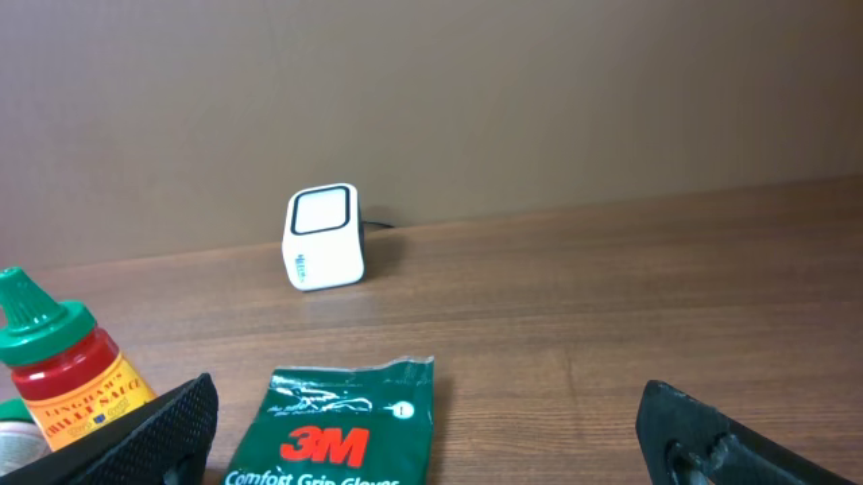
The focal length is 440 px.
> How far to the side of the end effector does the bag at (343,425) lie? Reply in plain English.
About 6.0cm to the left, I think.
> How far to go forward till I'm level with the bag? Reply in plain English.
15.4cm ahead.
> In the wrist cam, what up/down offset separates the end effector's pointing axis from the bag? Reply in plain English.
Moving 17.5cm down aligns it.
